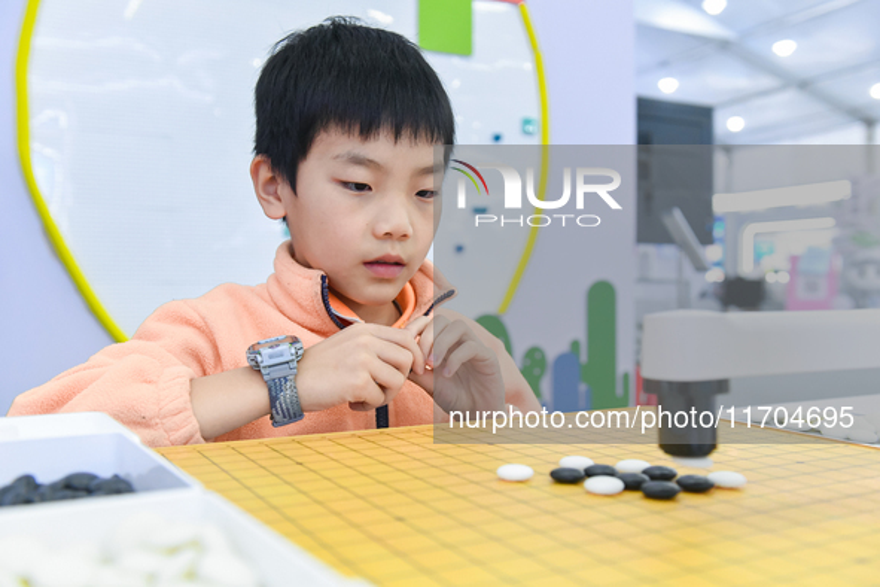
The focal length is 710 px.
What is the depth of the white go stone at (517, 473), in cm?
47.9
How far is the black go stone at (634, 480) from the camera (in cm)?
45.7
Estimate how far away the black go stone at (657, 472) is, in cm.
47.0
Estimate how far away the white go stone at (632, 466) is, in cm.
50.3
